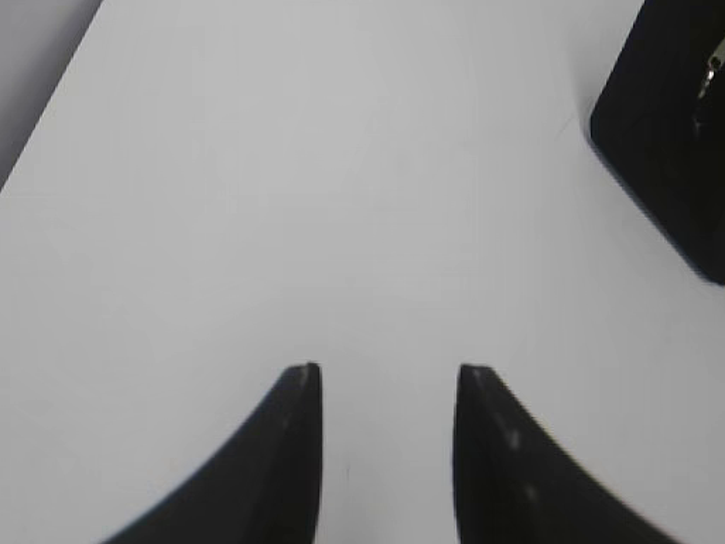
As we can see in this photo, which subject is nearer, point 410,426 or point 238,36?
point 410,426

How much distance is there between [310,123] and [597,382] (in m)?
0.277

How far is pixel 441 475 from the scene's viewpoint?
35.1 centimetres

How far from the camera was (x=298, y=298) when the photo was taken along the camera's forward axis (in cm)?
41.9

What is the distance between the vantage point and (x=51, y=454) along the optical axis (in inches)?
14.31

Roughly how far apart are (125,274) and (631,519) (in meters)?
0.398

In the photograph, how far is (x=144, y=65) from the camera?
0.573 metres

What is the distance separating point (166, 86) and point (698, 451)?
45.0cm

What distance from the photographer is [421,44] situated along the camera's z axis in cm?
58.0

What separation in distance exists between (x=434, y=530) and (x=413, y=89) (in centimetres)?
33.5

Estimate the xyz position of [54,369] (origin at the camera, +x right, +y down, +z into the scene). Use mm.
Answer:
(-170, 53, 394)

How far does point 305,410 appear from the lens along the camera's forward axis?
0.332 feet

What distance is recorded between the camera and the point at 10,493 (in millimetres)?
352

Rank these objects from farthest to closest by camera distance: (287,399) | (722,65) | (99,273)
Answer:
(99,273) > (722,65) > (287,399)

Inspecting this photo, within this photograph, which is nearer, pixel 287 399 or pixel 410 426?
pixel 287 399

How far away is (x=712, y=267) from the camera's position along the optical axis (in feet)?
1.333

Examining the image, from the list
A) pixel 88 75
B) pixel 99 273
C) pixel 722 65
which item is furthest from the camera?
pixel 88 75

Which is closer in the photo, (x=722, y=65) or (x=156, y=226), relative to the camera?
(x=722, y=65)

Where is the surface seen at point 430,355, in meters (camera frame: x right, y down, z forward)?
(0.038, 0.047, 0.392)

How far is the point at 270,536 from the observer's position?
0.077 metres

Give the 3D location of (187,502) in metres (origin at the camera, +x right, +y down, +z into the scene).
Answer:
(-0.019, 0.025, 0.079)

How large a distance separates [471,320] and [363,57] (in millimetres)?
272

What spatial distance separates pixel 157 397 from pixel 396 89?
0.299 metres
